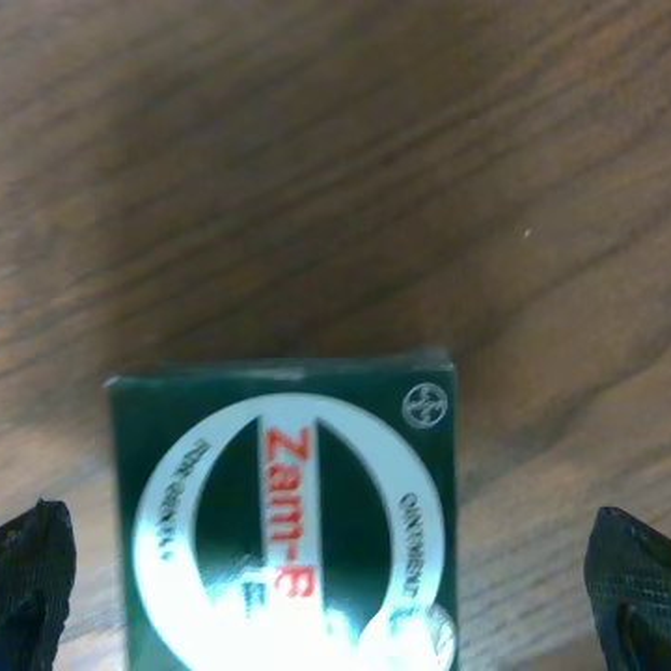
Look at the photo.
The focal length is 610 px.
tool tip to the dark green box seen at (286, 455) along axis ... 2 cm
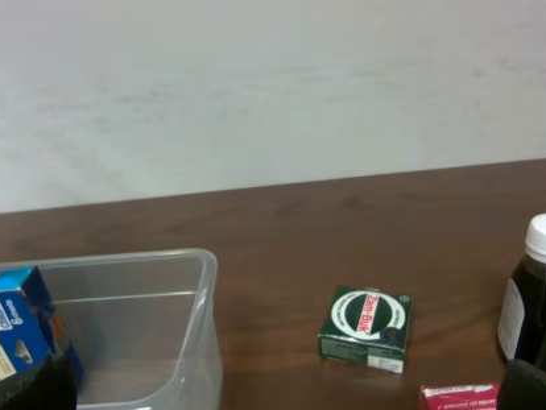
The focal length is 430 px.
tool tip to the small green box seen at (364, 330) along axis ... 19 cm
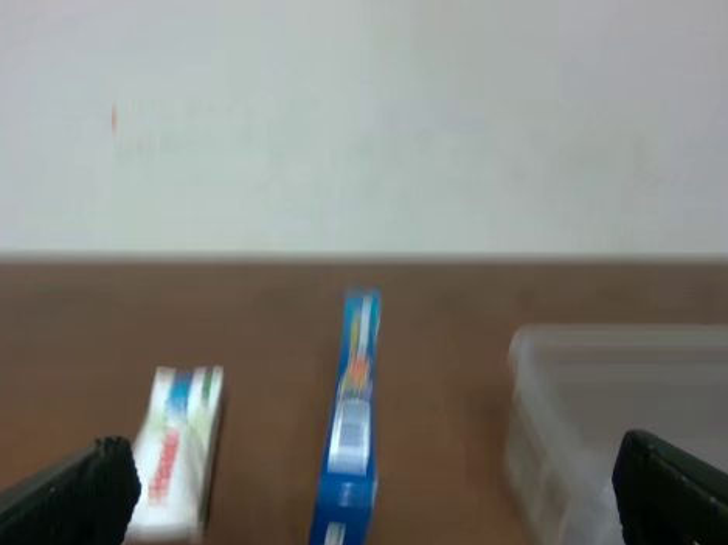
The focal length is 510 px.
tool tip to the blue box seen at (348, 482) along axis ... 9 cm
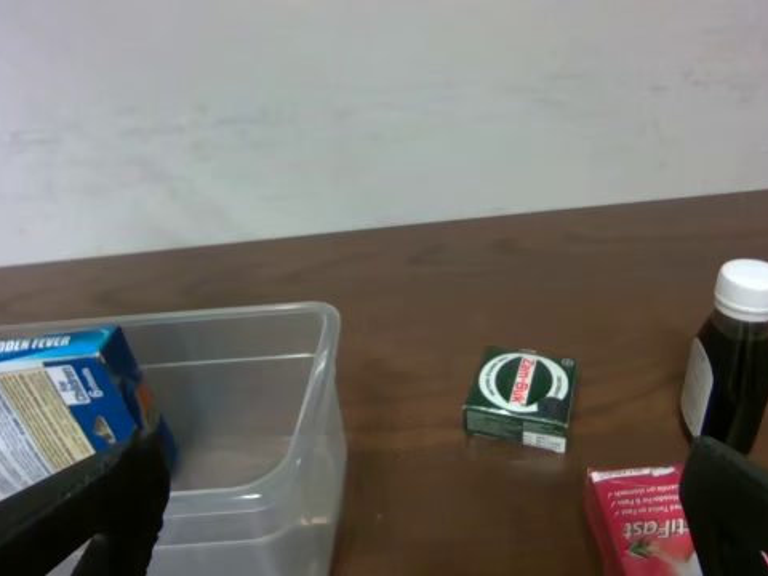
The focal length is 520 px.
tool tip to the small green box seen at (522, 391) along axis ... 19 cm
